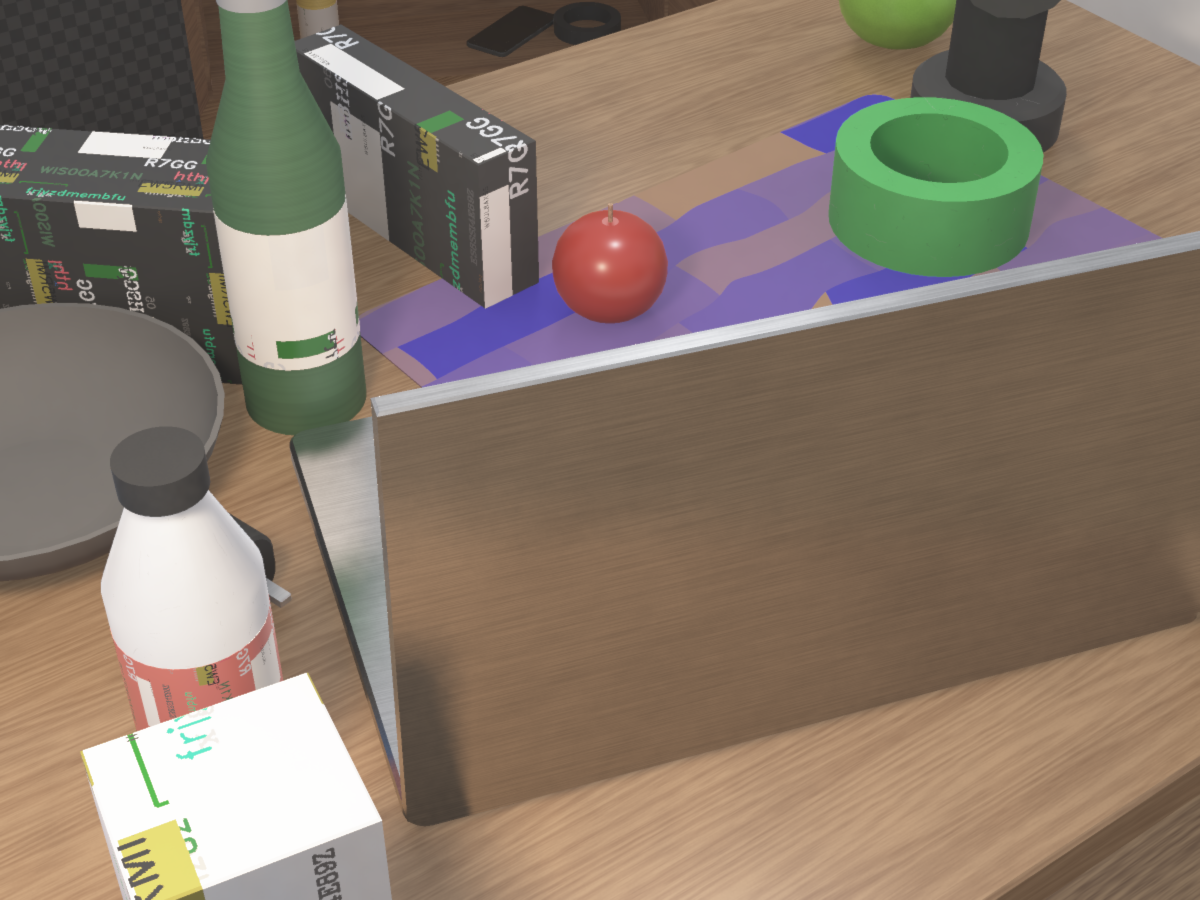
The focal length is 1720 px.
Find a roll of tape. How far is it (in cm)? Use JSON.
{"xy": [927, 211], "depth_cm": 91.8}
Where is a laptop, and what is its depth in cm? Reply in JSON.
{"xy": [763, 522], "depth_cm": 58.8}
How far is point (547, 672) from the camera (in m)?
0.609
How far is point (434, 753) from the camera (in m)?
0.622
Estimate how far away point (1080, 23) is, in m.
1.181
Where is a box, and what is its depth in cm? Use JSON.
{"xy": [428, 166], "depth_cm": 89.9}
